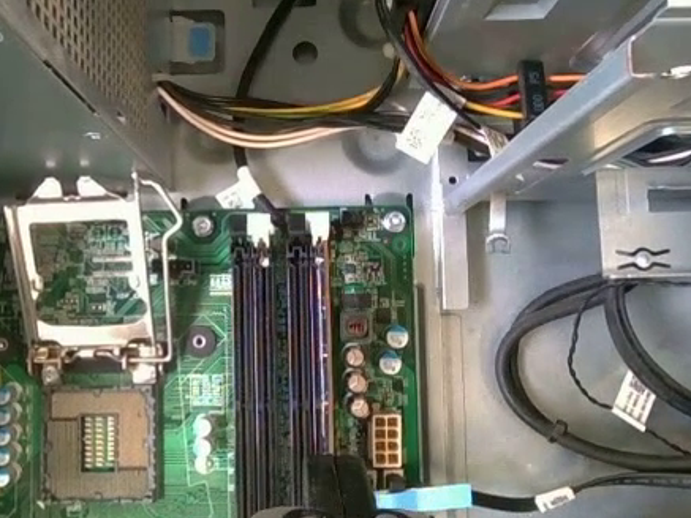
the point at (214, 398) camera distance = 22.7 centimetres.
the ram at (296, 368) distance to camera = 22.4 centimetres.
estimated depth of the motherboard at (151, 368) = 22.4 centimetres.
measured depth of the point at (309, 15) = 25.4 centimetres.
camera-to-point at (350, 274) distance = 23.5 centimetres.
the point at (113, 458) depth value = 22.0 centimetres.
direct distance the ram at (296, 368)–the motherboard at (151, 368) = 5.4 centimetres.
